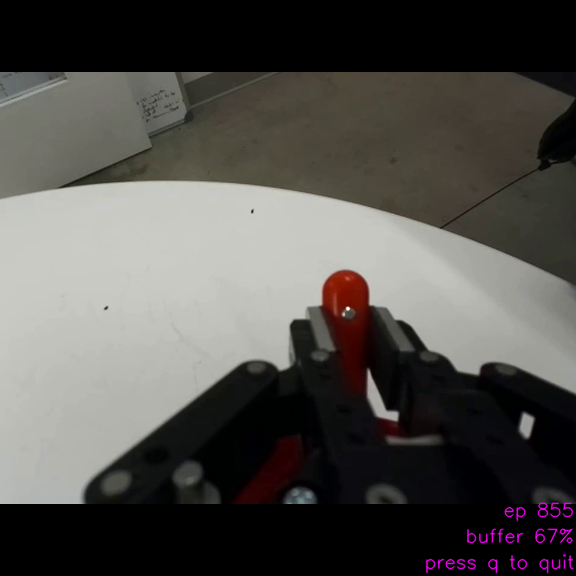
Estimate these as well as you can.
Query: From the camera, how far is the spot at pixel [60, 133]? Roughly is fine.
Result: around 1.4 metres
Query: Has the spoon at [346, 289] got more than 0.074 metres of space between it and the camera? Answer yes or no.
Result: yes
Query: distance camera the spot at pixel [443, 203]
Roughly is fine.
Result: around 1.4 metres
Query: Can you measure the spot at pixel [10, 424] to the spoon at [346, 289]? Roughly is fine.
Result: around 0.2 metres
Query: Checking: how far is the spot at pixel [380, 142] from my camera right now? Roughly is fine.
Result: around 1.6 metres
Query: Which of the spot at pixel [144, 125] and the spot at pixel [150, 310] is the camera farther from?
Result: the spot at pixel [144, 125]
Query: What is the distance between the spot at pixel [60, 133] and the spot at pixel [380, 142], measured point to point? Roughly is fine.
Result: around 1.1 metres
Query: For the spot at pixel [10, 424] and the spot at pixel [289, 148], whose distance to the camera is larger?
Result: the spot at pixel [289, 148]
